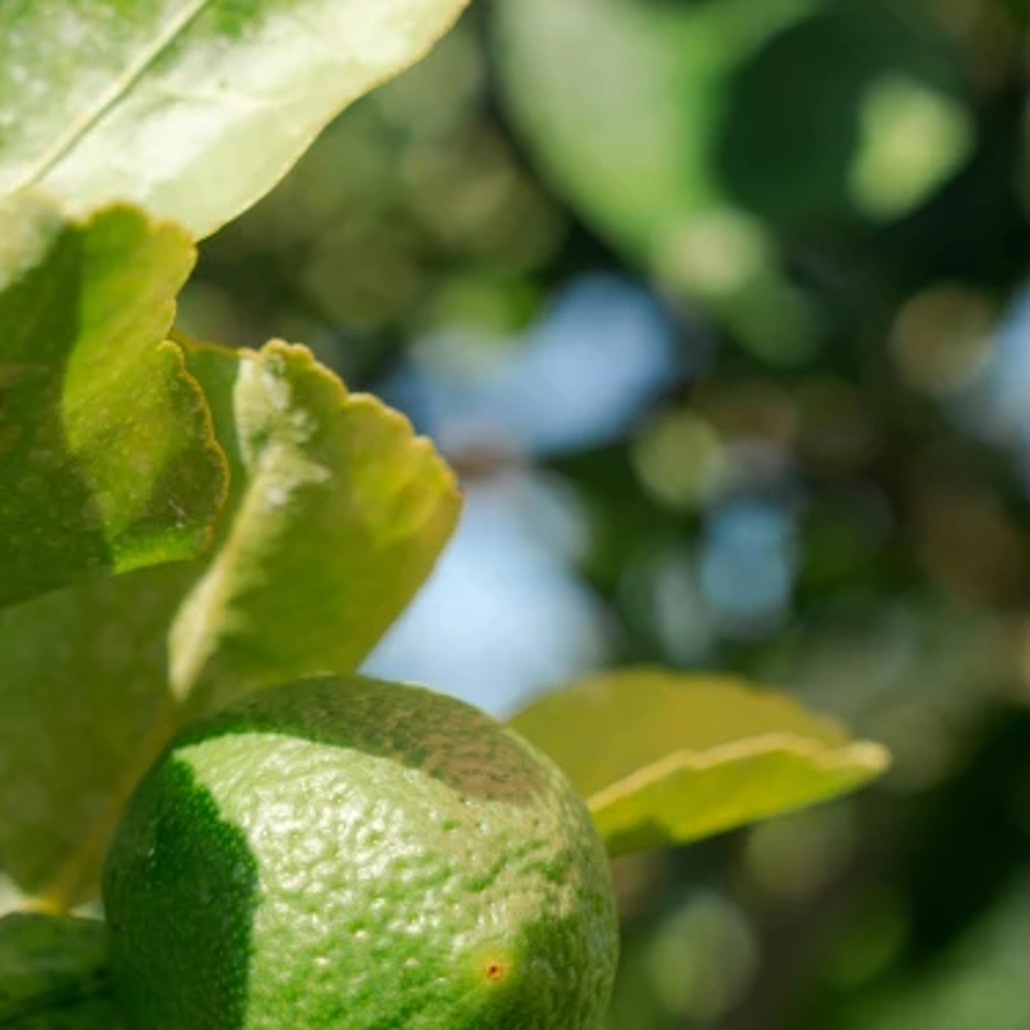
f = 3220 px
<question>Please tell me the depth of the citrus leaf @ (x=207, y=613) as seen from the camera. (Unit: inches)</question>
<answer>13.6 inches.</answer>
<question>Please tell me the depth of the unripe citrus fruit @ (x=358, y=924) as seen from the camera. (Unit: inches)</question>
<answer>12.0 inches.</answer>
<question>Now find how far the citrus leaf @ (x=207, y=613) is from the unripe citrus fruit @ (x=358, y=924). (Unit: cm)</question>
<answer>5.5 centimeters.</answer>
